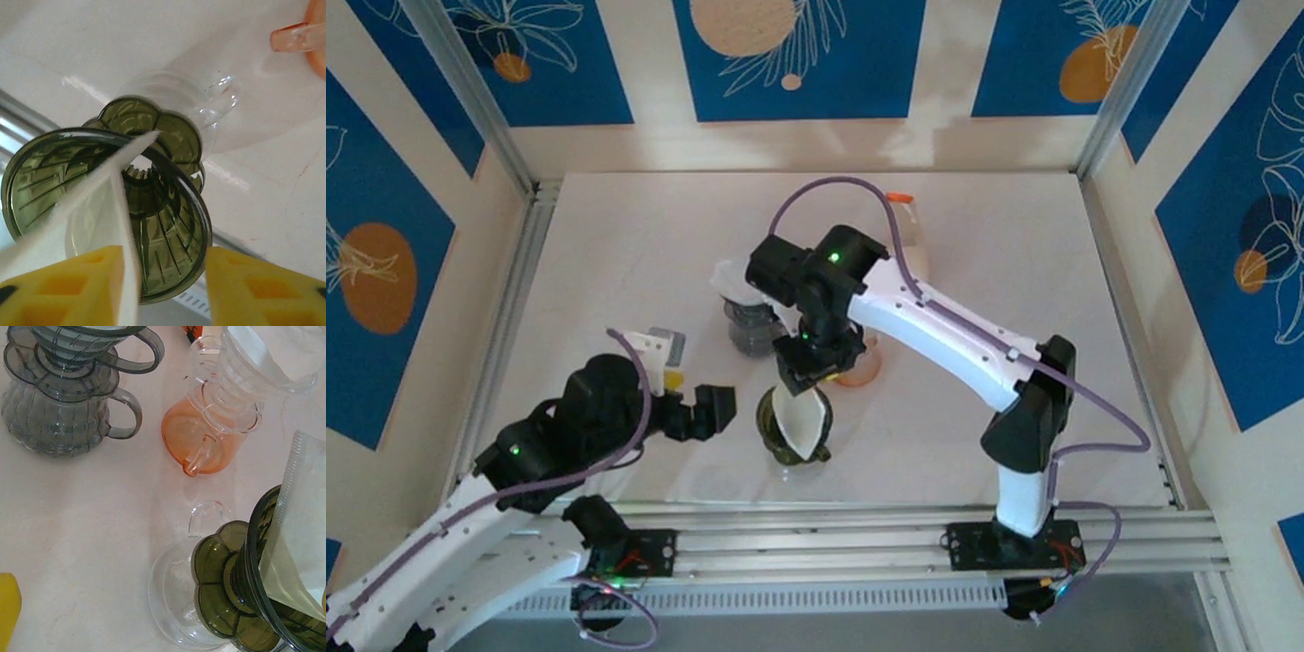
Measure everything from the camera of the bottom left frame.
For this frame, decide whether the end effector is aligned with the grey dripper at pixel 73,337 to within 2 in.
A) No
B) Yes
A)

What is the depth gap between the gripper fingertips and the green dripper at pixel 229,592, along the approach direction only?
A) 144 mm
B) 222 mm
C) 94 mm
C)

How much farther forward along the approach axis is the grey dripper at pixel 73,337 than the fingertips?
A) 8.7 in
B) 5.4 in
B)

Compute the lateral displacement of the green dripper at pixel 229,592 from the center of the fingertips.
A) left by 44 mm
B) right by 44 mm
B)

